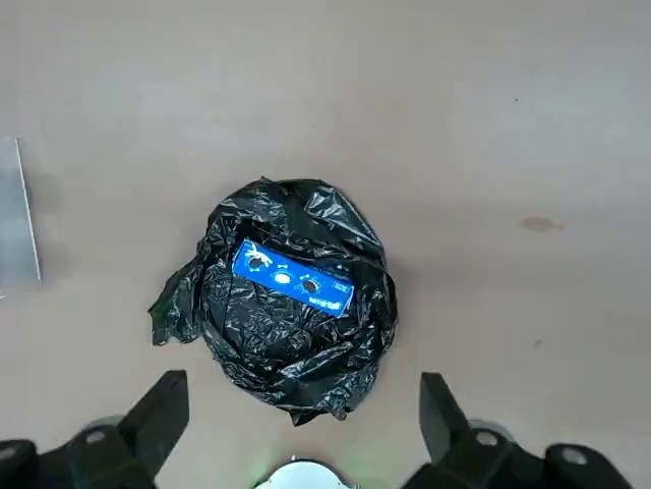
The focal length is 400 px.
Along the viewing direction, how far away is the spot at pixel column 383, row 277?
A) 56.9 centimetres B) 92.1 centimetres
A) 56.9 centimetres
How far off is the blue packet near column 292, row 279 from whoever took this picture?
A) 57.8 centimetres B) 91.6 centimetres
A) 57.8 centimetres
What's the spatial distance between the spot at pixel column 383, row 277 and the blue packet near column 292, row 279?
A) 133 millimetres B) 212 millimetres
A) 133 millimetres
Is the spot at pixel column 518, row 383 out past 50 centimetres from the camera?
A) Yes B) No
A) Yes
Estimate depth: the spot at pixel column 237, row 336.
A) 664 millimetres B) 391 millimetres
A) 664 millimetres
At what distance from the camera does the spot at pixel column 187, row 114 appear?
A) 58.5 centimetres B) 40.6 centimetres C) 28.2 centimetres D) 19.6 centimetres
A) 58.5 centimetres
